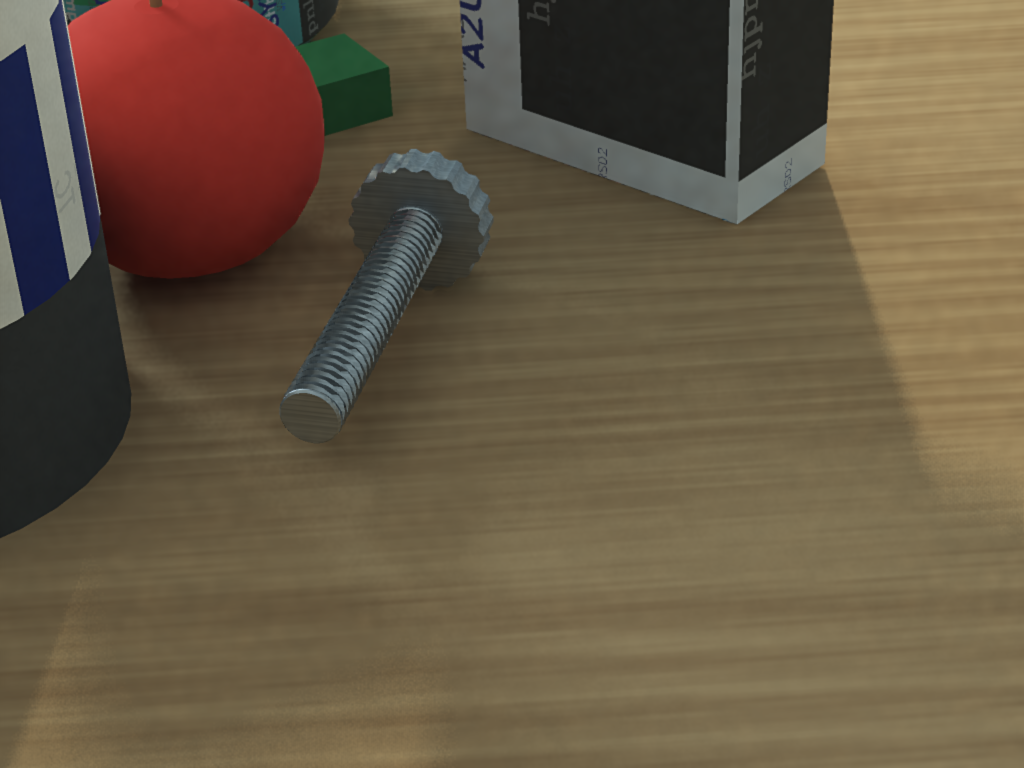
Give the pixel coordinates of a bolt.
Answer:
[407, 244]

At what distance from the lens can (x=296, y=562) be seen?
33.9 cm

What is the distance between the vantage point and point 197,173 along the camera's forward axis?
1.266 feet

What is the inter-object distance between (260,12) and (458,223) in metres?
0.119

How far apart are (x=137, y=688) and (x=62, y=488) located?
54 millimetres

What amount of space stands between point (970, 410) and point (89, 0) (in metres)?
0.239

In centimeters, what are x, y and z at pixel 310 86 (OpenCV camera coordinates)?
(-4.2, -6.1, 40.7)

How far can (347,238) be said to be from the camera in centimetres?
43.2

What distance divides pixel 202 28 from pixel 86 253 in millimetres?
66

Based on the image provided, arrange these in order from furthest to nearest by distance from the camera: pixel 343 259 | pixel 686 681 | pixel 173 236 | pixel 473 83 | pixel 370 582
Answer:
pixel 473 83 → pixel 343 259 → pixel 173 236 → pixel 370 582 → pixel 686 681

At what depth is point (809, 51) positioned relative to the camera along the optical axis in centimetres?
42.8

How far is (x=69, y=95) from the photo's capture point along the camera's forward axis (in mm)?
337

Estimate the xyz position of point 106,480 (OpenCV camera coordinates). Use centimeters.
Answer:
(-7.4, 1.8, 36.1)

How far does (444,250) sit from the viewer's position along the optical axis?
1.331 ft

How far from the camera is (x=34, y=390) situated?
34.1cm

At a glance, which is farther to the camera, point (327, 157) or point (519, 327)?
point (327, 157)

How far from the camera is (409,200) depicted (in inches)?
15.79

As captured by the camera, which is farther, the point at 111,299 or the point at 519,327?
the point at 519,327
